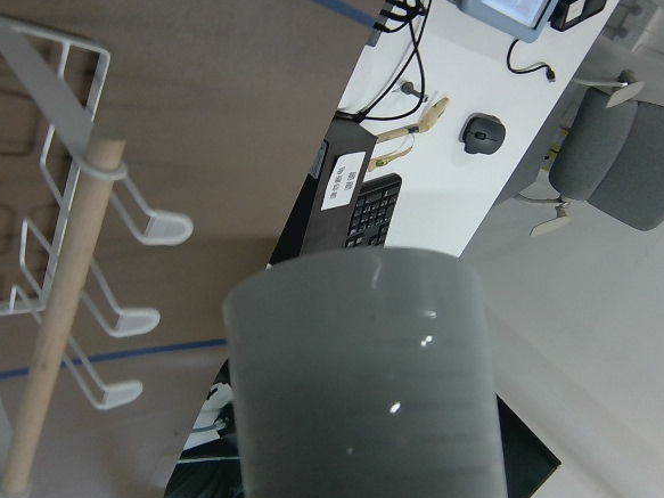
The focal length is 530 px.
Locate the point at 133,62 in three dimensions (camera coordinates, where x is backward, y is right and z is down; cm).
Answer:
(-37.3, -14.1, -13.3)

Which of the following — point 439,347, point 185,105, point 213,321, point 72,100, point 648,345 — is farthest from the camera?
point 648,345

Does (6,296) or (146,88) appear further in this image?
(6,296)

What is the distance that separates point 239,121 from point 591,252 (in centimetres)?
209.9

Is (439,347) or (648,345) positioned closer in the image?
(439,347)

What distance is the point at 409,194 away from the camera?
90.6 cm

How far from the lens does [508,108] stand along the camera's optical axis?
947mm

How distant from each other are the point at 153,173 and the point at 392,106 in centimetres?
39.8

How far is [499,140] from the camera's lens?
917mm

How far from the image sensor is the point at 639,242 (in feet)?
6.804

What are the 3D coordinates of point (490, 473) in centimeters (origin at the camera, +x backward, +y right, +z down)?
(-11.8, 3.5, 5.0)

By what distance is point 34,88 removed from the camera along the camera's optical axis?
0.247 m

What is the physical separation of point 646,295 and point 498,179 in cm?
136.4

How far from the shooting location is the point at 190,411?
701mm

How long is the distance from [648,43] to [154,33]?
2.193m

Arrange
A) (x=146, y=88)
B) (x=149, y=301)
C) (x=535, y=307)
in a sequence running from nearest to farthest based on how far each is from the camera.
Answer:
(x=146, y=88) < (x=149, y=301) < (x=535, y=307)

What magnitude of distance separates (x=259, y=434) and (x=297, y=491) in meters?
0.016

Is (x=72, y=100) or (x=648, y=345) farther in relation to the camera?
(x=648, y=345)

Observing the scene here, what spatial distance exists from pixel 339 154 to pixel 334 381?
53.9 cm

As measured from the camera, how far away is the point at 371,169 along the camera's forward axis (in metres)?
0.788

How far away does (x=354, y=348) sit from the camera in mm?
111

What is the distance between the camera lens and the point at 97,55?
1.156ft

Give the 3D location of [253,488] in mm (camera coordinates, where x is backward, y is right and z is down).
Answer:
(-125, -19, 57)
